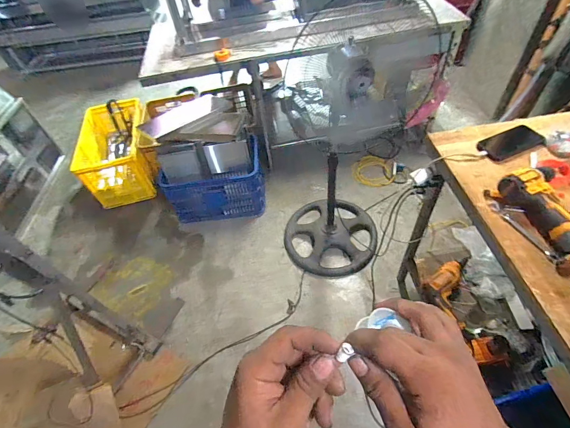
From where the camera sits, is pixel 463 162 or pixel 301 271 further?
pixel 301 271

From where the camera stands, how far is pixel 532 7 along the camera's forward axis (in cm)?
163.6

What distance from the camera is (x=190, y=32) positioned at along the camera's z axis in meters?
1.793

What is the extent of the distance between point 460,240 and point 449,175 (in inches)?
23.65

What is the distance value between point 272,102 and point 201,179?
74.5cm

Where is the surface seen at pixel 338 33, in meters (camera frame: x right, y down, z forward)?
(0.277, -0.934, 1.656)

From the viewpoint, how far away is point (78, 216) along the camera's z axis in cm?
197.9

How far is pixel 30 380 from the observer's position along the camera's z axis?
1.298 m

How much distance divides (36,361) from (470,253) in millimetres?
1846

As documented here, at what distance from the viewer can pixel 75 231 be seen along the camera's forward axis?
6.306ft

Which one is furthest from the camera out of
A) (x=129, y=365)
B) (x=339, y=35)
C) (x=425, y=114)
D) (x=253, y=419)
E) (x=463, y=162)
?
(x=425, y=114)

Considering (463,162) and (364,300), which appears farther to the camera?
(364,300)

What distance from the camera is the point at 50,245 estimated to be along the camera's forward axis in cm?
188.9

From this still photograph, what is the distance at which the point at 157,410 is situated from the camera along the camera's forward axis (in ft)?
4.196

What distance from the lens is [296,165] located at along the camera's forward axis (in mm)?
2029

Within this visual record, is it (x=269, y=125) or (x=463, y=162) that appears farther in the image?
(x=269, y=125)

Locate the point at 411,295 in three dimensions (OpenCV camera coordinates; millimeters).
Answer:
(575, 371, 1445)

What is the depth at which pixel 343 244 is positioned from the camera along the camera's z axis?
1592 mm

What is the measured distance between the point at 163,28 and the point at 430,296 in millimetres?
1962

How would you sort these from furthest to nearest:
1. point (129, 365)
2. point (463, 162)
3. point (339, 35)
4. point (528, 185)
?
point (339, 35), point (129, 365), point (463, 162), point (528, 185)

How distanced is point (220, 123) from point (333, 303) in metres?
1.374

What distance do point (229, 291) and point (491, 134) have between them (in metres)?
1.259

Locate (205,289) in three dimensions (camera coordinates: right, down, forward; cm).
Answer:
(-39.7, 38.2, 160.1)
